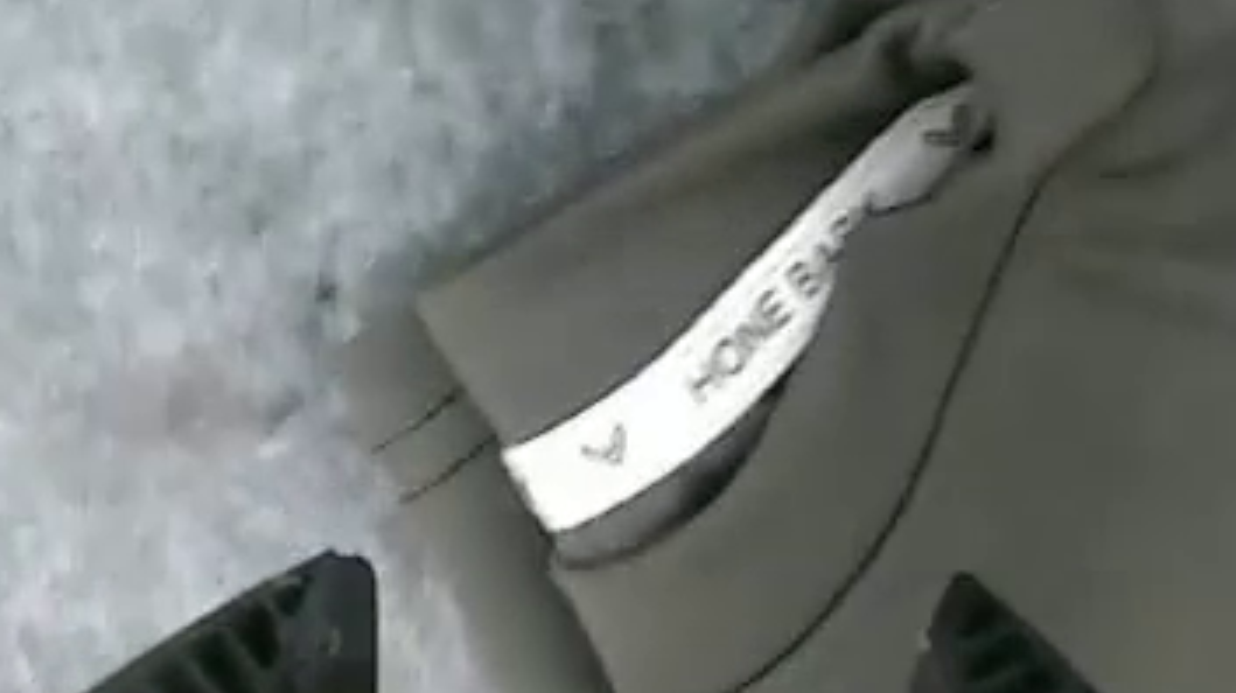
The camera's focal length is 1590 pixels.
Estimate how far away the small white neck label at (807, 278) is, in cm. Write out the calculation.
Physical size ≈ 5.5 cm
Endpoints: (534, 509), (976, 137)
Apparent size = √((976 - 534)² + (509 - 137)²) = 578 px
Distance from the camera = focal length · physical size / apparent size = 1590 · 5.5 / 578 = 15.1 cm
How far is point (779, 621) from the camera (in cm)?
16.1
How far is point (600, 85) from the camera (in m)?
0.17
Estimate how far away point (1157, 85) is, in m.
0.14
